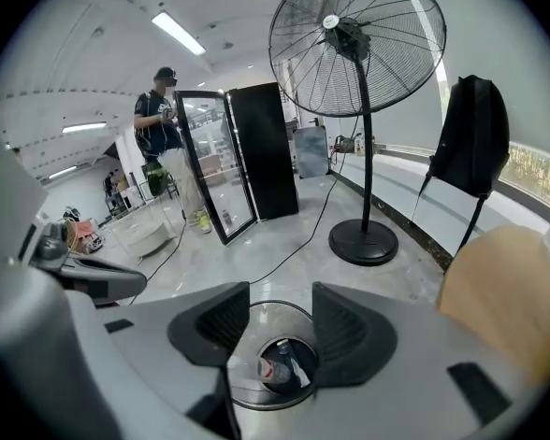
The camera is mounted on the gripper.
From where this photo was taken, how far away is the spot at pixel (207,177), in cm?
around 80.8cm
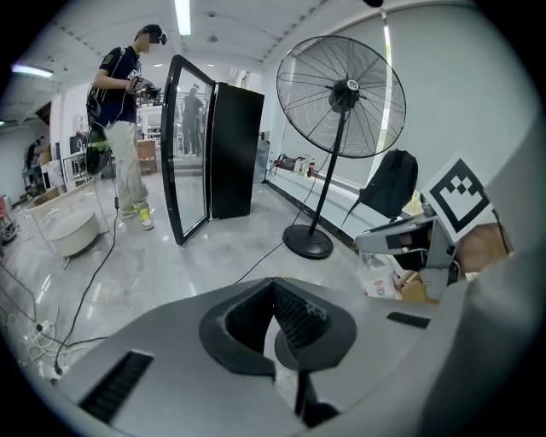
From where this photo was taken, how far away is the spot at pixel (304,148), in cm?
around 157.2cm
